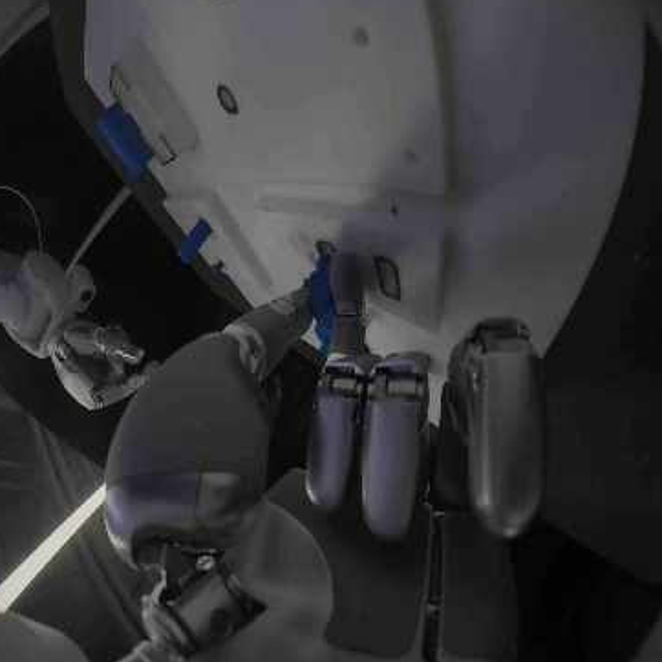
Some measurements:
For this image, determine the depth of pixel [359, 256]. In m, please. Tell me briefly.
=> Along the camera's viewing axis, pixel [359, 256] is 0.124m out.
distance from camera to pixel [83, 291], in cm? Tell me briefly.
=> From the viewpoint of this photo, pixel [83, 291] is 24.2cm away.
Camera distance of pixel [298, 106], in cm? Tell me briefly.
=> Pixel [298, 106] sits 7.5cm from the camera.
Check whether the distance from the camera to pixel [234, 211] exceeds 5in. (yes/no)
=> Yes.
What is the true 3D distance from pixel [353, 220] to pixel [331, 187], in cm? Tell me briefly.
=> The distance of pixel [353, 220] from pixel [331, 187] is about 1.7cm.
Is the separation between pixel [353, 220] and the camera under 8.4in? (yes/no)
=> Yes.
